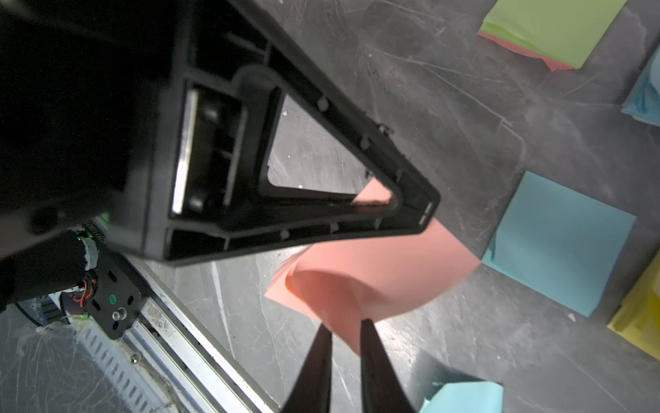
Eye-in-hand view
During a right-to-left gripper sweep in the camera's view, is the pale green page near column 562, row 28 reached after or before the gripper's present spot? Return JSON.
=> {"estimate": "before"}
Would a small move of the gripper to the camera's right take it farther from the pale green page? Return JSON.
=> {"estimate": "no"}
